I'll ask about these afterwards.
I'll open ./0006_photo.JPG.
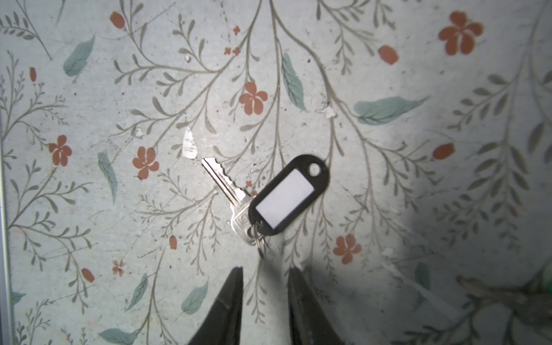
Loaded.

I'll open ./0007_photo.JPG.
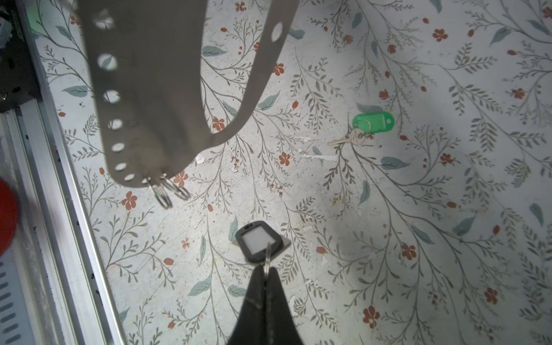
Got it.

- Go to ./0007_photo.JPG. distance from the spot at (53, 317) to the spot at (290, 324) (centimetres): 30.7
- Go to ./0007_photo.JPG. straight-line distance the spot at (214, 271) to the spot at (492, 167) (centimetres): 32.8
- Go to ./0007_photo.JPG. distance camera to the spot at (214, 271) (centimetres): 21.4
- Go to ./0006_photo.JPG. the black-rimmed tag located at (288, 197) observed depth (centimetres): 10.3
